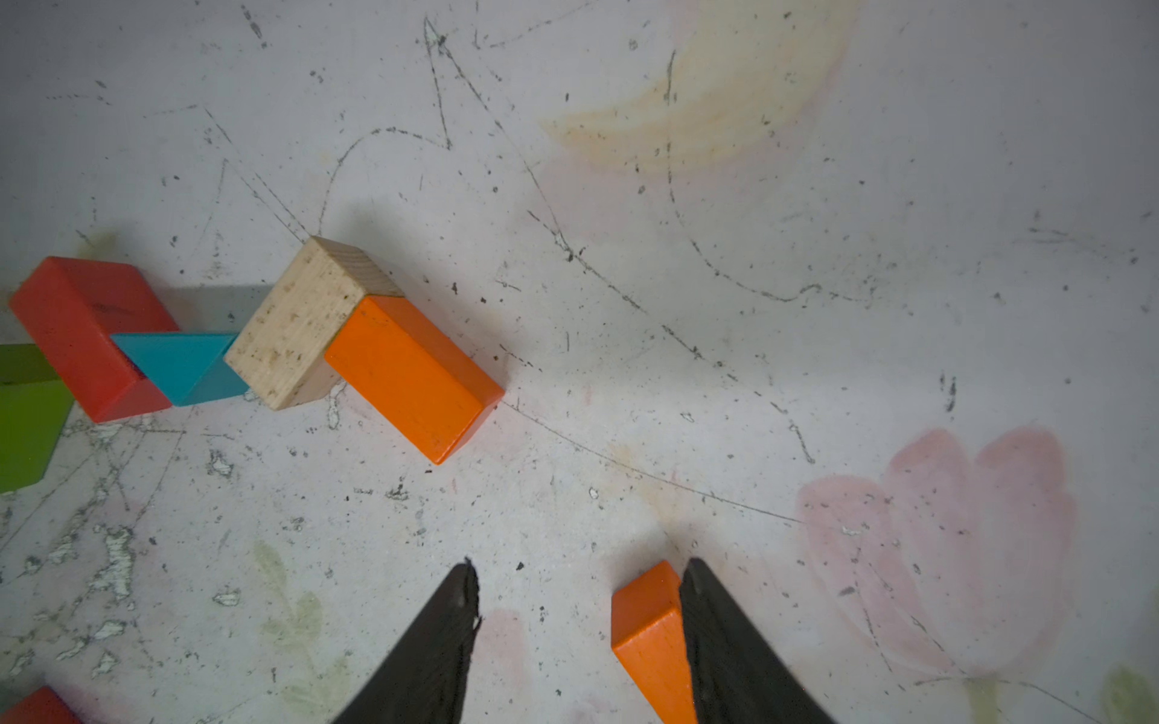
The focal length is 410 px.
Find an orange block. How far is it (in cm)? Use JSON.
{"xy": [388, 353], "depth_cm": 15.2}
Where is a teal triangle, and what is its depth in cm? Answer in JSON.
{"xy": [178, 360], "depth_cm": 16.0}
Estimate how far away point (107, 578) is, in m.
0.208
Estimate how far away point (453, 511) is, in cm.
18.6
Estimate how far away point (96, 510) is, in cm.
20.5
